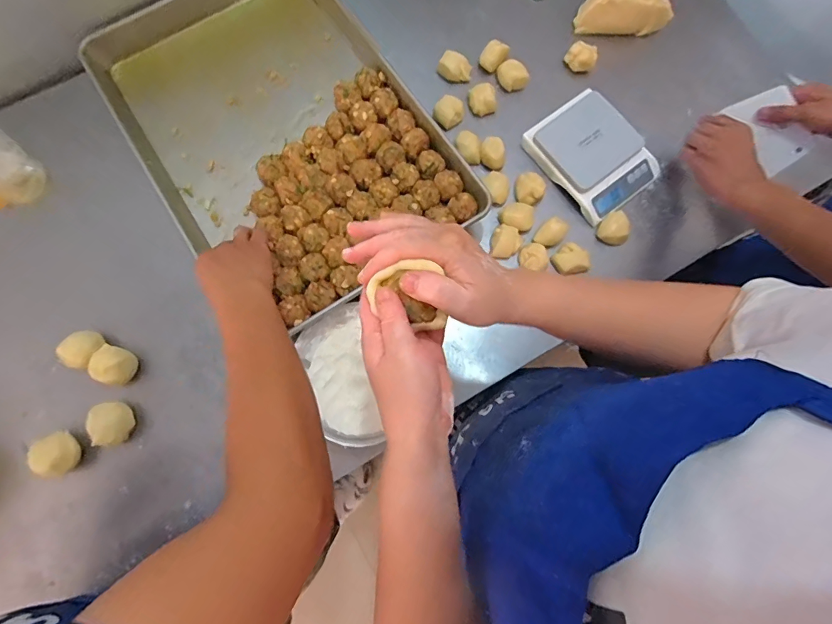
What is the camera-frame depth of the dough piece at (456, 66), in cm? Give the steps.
Opposite edges: (437, 66), (472, 66)
True span across the line of sight ≈ 5.9 cm
Apparent span = 472 - 437 = 35 px
Focal length ≈ 420 px
Depth = focal length · true span / apparent span = 420 · 5.9 / 35 = 70.8 cm
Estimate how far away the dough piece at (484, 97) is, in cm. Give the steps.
Opposite edges: (482, 82), (482, 117)
True span across the line of sight ≈ 5.7 cm
Apparent span = 117 - 82 = 35 px
Depth = focal length · true span / apparent span = 420 · 5.7 / 35 = 68.4 cm
